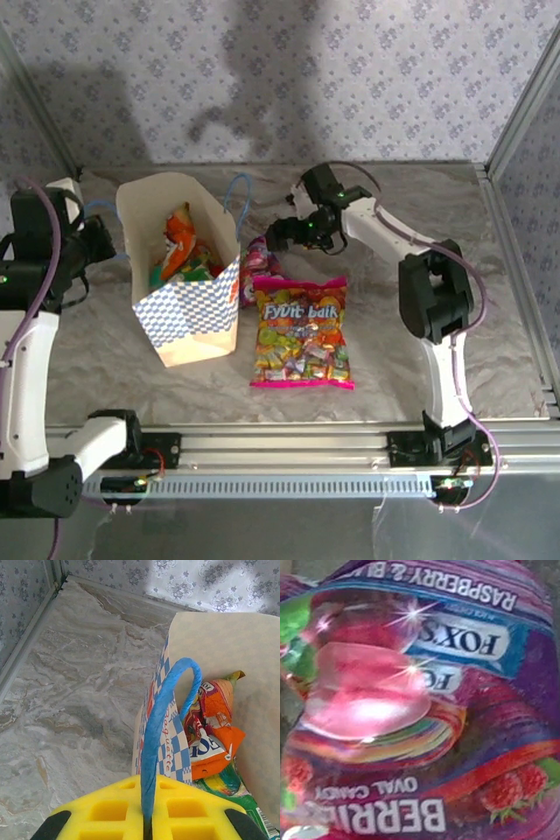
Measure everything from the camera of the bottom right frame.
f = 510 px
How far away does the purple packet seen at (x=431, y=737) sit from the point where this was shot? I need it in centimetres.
about 16.6 centimetres
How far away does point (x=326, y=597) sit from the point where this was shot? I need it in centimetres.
about 15.6 centimetres
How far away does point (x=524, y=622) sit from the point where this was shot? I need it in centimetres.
about 14.9 centimetres
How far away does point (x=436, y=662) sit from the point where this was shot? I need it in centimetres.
about 15.3 centimetres
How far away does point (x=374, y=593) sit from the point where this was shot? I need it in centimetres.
about 15.0 centimetres
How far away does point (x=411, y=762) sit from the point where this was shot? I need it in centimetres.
about 17.0 centimetres
